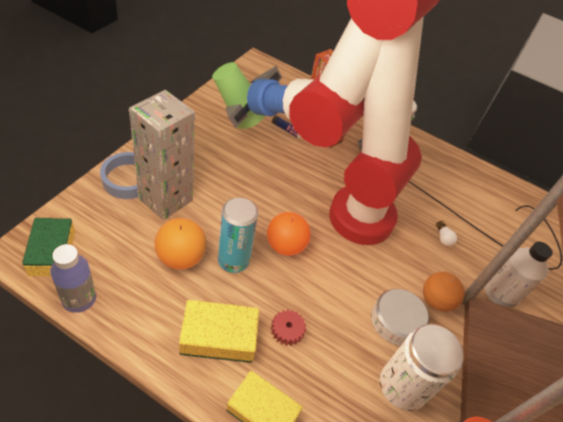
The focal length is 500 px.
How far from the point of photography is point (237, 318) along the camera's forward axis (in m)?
0.72

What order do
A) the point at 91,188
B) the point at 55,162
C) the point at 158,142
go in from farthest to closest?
1. the point at 55,162
2. the point at 91,188
3. the point at 158,142

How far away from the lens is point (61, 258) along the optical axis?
656 millimetres

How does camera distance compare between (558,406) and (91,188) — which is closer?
(558,406)

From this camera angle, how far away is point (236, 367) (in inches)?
28.32

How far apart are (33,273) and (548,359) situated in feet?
2.61

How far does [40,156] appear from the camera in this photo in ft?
6.06

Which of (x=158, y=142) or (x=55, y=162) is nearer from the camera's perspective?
(x=158, y=142)

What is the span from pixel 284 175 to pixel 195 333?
1.256ft

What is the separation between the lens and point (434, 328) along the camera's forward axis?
0.66 m

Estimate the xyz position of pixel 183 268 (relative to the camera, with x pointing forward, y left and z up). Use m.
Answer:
(0.779, 0.152, -0.088)

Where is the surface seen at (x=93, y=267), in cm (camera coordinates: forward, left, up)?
(78.6, 29.4, -8.8)

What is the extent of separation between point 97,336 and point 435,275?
52.3 centimetres

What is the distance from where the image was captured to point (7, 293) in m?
1.49

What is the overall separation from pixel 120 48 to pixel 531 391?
2.18 meters

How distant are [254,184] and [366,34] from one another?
385 millimetres

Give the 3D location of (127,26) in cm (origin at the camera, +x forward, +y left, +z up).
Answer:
(244.3, 75.1, 89.5)

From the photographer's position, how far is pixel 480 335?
31.19 inches

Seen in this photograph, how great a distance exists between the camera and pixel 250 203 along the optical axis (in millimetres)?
739

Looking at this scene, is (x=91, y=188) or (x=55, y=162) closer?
(x=91, y=188)

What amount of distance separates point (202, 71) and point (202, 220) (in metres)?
1.59

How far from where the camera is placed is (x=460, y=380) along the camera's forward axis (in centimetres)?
75.9

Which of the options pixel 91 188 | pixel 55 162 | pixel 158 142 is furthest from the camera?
pixel 55 162
